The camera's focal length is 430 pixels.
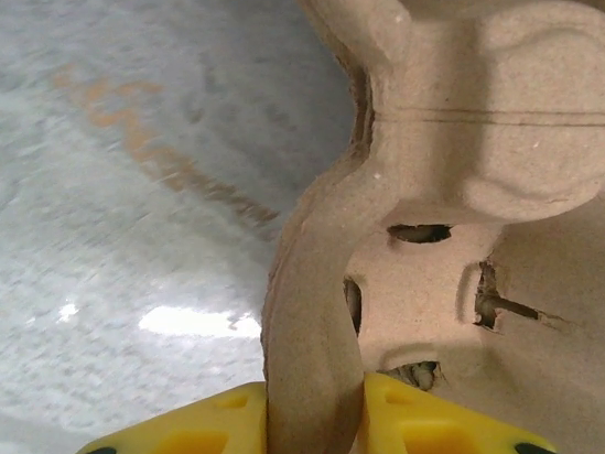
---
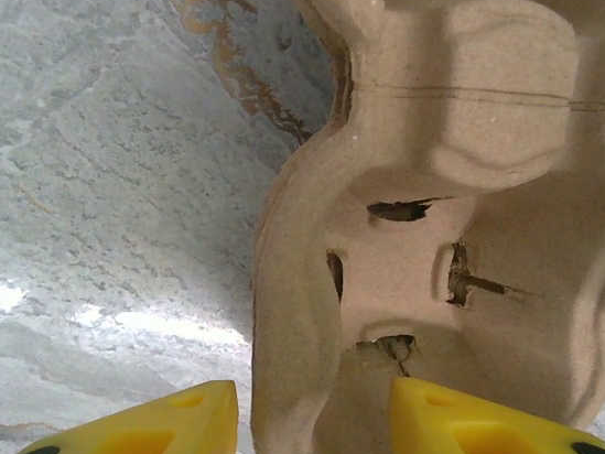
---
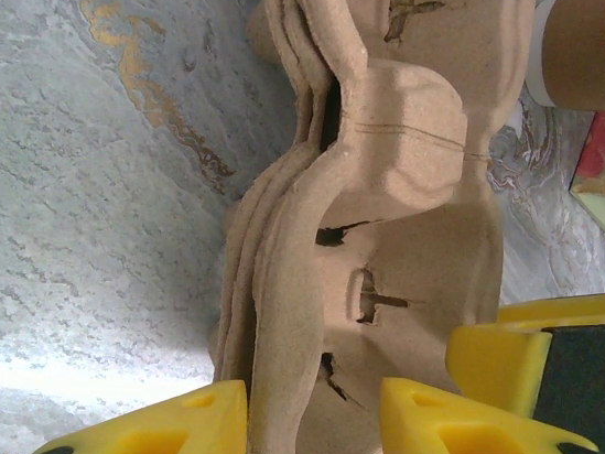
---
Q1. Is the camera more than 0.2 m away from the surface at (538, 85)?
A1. yep

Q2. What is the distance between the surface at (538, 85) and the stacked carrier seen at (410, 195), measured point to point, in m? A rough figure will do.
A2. 0.19 m

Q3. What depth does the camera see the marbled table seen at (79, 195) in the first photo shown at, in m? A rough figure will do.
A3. 0.12 m

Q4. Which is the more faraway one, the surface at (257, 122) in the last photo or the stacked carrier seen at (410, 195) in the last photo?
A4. the surface at (257, 122) in the last photo

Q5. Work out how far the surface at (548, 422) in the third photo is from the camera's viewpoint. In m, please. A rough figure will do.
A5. 0.11 m

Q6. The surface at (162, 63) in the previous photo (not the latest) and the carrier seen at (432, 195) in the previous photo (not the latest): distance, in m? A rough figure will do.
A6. 0.08 m

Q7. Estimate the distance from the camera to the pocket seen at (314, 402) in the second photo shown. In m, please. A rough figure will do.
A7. 0.09 m

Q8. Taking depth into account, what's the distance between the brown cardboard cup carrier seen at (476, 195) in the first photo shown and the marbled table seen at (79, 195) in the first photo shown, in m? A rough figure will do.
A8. 0.11 m

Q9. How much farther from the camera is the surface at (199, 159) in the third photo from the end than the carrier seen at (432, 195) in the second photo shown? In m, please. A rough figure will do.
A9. 0.02 m

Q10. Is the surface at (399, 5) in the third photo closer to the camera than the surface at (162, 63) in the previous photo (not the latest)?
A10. nope

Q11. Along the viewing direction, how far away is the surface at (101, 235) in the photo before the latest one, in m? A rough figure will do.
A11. 0.12 m

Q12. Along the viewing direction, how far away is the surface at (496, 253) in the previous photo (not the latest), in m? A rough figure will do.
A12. 0.14 m

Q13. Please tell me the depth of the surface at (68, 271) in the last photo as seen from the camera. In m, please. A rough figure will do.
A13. 0.13 m

